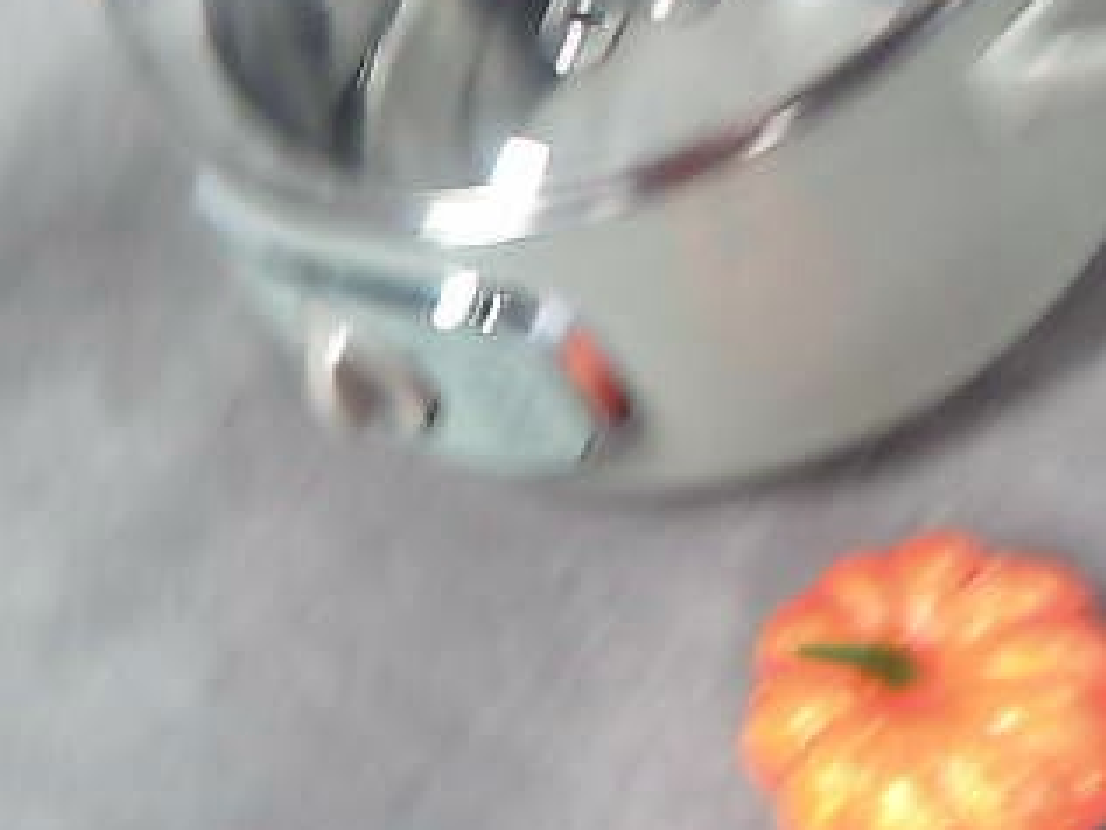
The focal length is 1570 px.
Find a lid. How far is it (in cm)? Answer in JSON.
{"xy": [446, 8], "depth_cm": 47.6}
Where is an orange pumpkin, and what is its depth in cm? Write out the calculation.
Pixel: (943, 709)
Endpoints: (782, 828), (1099, 617)
Size in the image = √((1099 − 782)² + (828 − 617)²) = 381 px
Actual size ≈ 8.0 cm
Distance = focal length × actual size / size in the image = 1570 × 8.0 / 381 = 33.0 cm
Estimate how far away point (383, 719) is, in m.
0.44
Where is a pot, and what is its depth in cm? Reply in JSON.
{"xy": [603, 201], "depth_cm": 30.7}
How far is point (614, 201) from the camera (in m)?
0.31
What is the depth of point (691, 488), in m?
0.43
